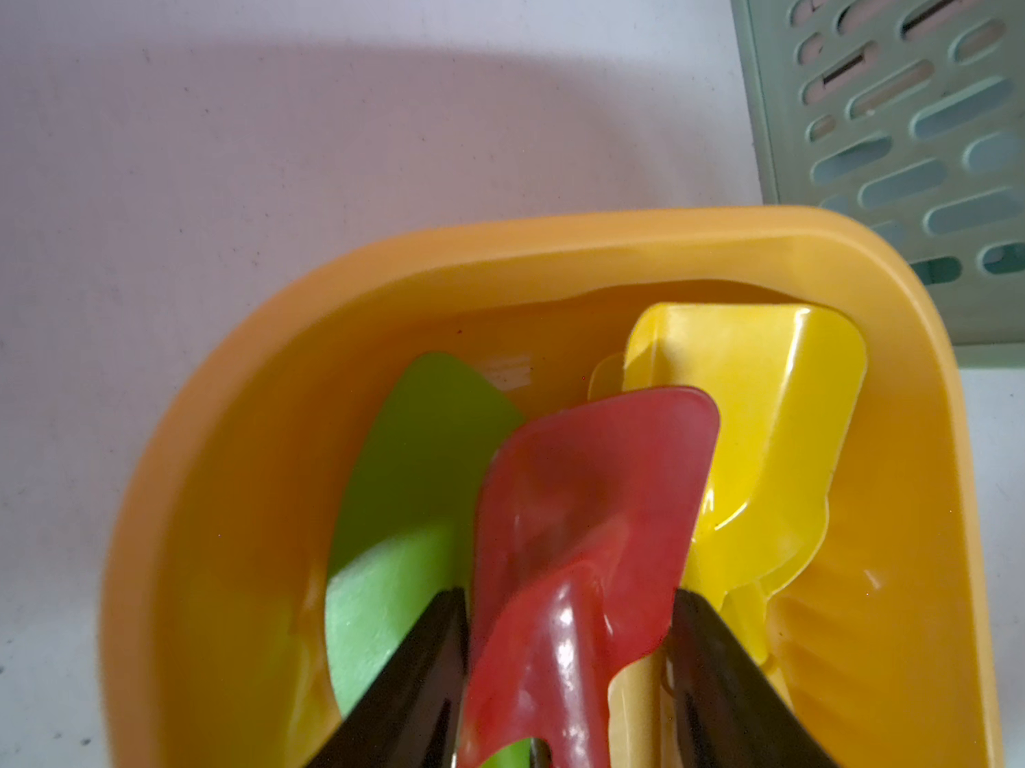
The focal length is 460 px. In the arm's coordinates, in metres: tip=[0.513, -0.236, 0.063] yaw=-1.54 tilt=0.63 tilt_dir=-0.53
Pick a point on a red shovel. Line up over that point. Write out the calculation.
Red shovel: at (592, 490)
Where the gripper would land: (565, 619)
Gap right in the picture ≈ 0.003 m
Gap up in the picture ≈ 0.025 m
Picture right, in the arm's axes = (cos(yaw), sin(yaw)) = (cos(-1.54), sin(-1.54)) = (0.031, -1.000)
Picture up, in the arm's axes = (-sin(yaw), cos(yaw)) = (1.000, 0.031)
Move = gap right × picture right + gap up × picture up = 0.003 × (0.031, -1.000) + 0.025 × (1.000, 0.031) = (0.025, -0.002) m
New position = tip + move = (0.513, -0.236) + (0.025, -0.002) = (0.538, -0.238) m
Length of the move = √(0.025² + (-0.002)²) = 0.025 m
Lined up to begin with (within 0.02 m)? 0.025 ≥ 0.02, so no
